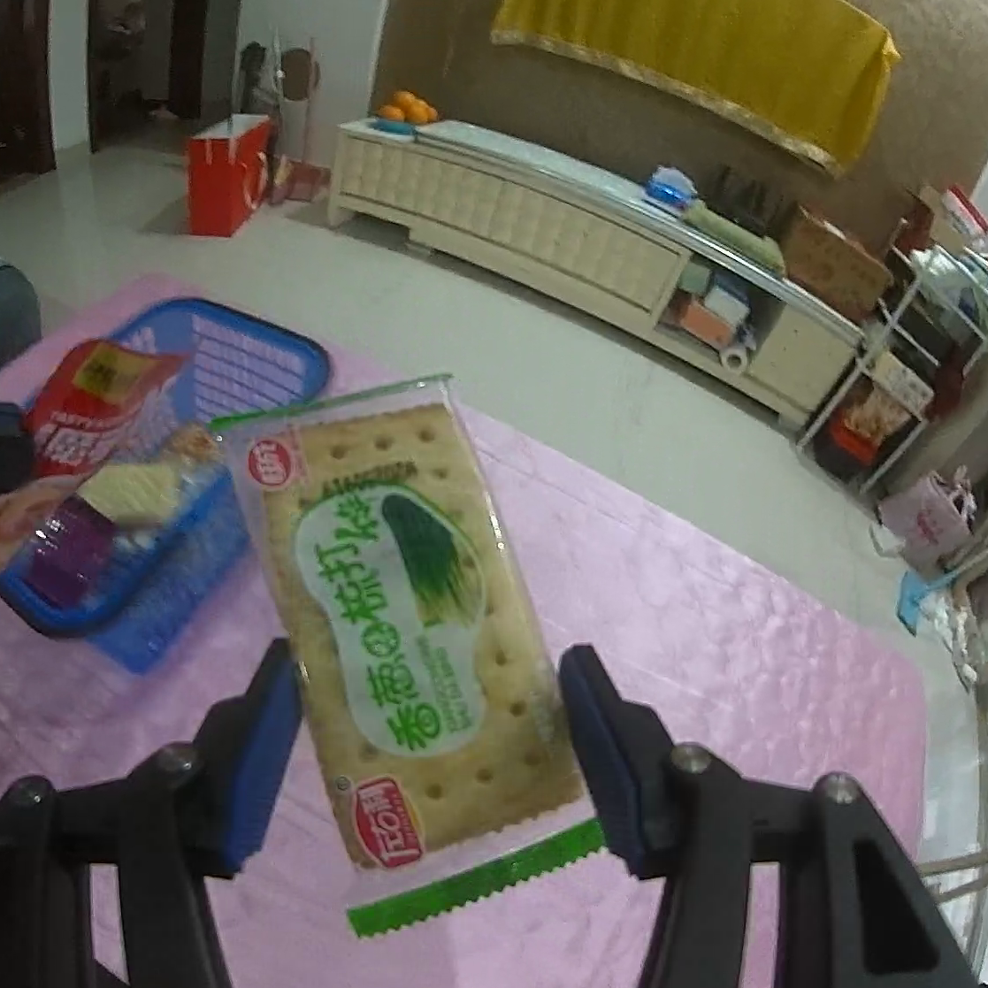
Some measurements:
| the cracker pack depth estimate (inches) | 4.7 |
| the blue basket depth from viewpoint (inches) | 15.7 |
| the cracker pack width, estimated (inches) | 2.2 |
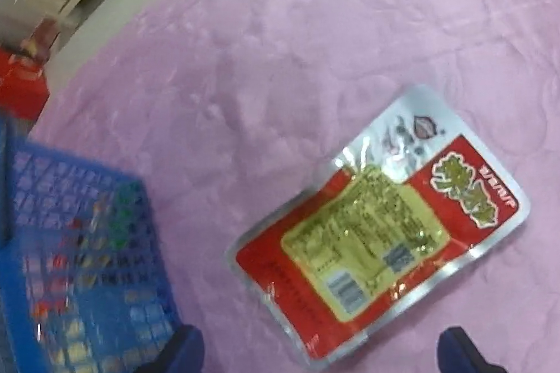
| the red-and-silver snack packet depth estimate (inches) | 6.4 |
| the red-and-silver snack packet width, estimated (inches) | 3.2 |
